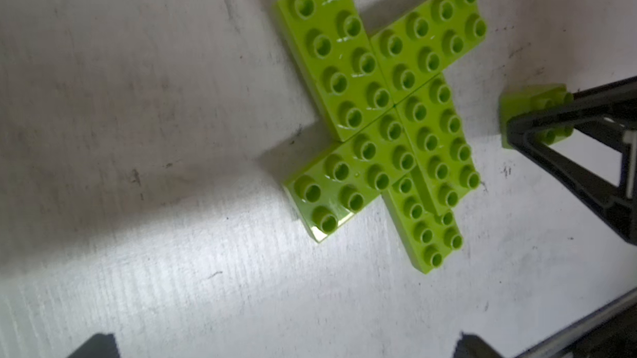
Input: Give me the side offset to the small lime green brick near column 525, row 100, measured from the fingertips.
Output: Right: 14.0 centimeters
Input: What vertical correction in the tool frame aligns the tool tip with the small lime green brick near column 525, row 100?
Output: Up: 2.6 centimeters
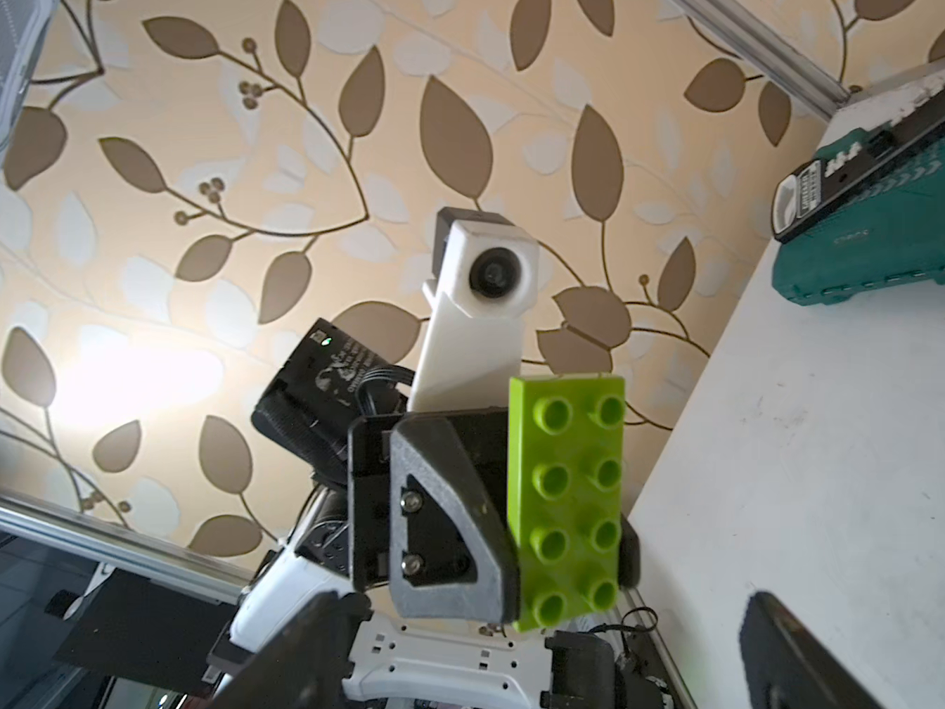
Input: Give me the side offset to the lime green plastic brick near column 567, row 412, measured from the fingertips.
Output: Right: 0.5 centimeters
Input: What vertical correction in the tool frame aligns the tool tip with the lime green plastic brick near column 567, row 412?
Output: Up: 1.9 centimeters
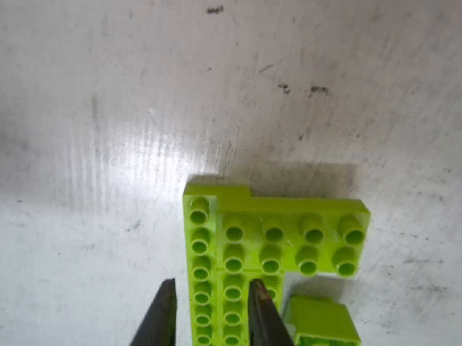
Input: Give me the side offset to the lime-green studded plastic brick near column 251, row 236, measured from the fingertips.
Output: Right: 1.5 centimeters
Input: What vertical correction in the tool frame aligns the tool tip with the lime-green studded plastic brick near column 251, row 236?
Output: Up: 0.9 centimeters
